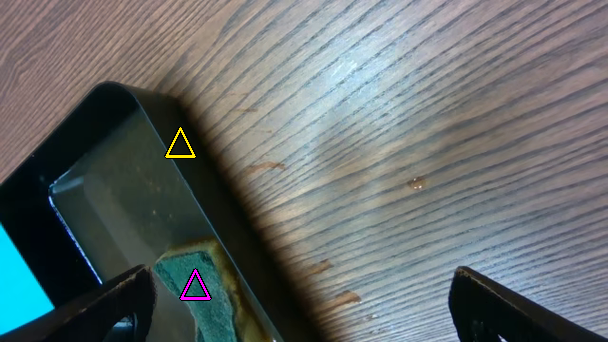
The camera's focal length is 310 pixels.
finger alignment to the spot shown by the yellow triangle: 78 millimeters left, 4 millimeters up
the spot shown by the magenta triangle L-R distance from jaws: 75 millimeters left
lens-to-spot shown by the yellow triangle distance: 199 millimeters
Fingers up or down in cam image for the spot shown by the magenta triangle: Down
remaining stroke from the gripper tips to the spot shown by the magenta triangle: 91 millimeters
